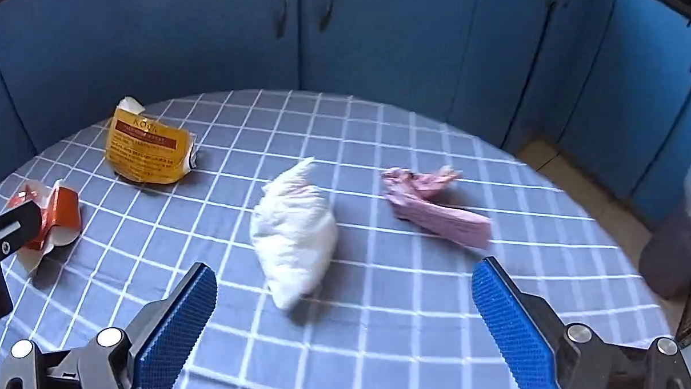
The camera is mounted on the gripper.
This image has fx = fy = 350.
The true width of the white wad is 4.6 cm.
Along the camera's viewing axis, the white wad is 17.3 cm out.
